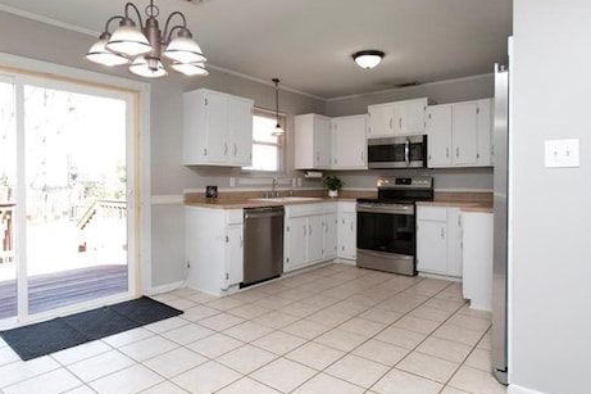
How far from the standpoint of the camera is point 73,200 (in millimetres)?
3659

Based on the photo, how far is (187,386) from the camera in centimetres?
226

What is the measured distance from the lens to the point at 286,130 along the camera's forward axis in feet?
18.9

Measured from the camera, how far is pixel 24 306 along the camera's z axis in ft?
10.7

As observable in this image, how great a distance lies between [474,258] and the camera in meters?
3.57

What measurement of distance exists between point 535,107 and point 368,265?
3460 mm

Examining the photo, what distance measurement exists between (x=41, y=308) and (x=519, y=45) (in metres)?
4.25

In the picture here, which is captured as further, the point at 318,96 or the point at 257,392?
the point at 318,96

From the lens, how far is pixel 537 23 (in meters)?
1.92

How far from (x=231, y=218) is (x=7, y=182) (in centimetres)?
200

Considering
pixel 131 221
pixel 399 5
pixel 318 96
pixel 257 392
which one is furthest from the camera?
pixel 318 96

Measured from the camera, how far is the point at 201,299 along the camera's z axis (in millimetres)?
3901

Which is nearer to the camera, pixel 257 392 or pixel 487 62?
pixel 257 392

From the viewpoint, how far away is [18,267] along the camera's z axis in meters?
3.21

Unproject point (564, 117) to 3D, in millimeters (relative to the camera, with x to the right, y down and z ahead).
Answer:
(1395, -413, 1871)

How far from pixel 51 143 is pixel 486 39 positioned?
4.28 meters

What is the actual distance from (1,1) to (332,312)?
379 cm

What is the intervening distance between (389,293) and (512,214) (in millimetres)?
2227

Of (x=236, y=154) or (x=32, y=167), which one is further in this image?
(x=236, y=154)

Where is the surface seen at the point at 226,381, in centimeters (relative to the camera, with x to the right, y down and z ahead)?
(-42, 112, 232)

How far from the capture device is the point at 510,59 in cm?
202

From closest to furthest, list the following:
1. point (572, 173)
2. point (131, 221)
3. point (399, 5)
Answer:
point (572, 173) → point (399, 5) → point (131, 221)

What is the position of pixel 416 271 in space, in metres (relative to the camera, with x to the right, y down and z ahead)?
(1.55, 0.94, 4.75)
